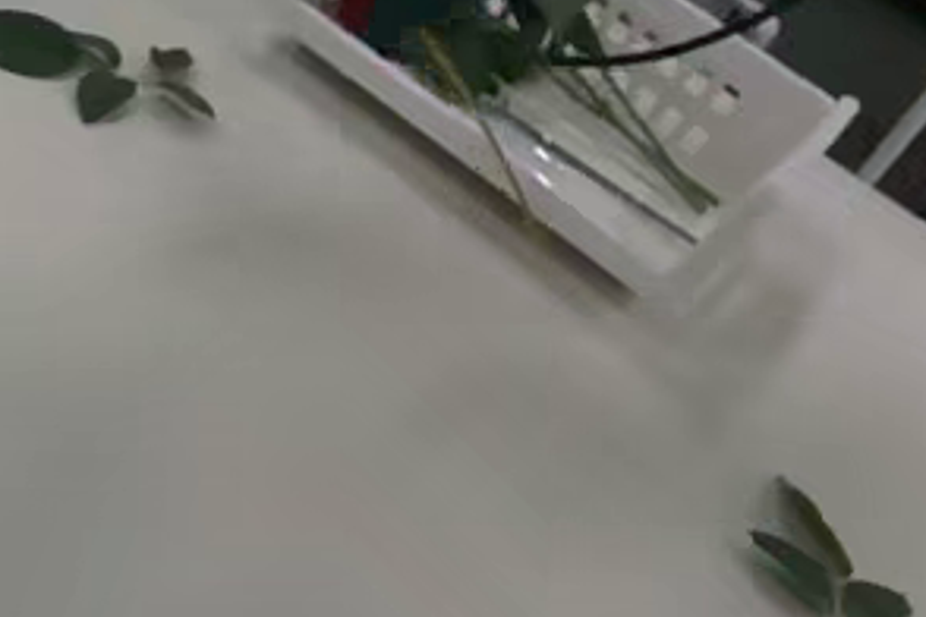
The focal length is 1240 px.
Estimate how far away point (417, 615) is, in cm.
51.6
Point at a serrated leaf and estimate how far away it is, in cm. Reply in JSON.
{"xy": [801, 577], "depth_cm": 63.6}
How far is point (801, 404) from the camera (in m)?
0.784
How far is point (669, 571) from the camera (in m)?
0.605
